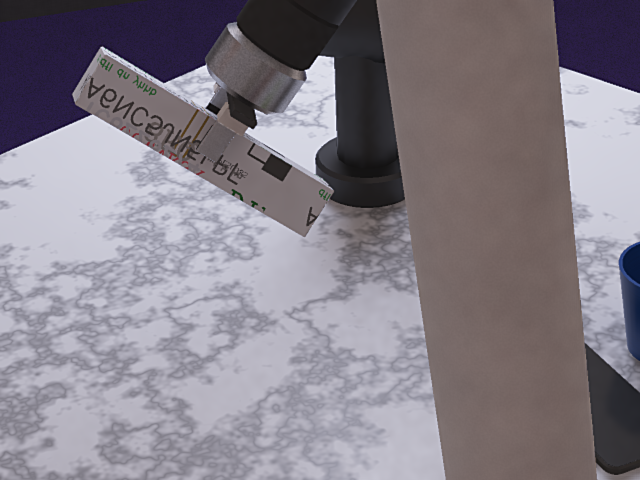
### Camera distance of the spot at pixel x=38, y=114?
375.9 cm

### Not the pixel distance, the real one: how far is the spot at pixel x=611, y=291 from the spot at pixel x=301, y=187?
38.3 cm

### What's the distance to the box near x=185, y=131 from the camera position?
102.8 cm

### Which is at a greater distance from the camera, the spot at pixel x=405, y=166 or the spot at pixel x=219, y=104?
The spot at pixel x=219, y=104

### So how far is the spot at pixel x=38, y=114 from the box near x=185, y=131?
281.7 cm

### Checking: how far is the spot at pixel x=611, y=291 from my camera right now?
130.4 cm

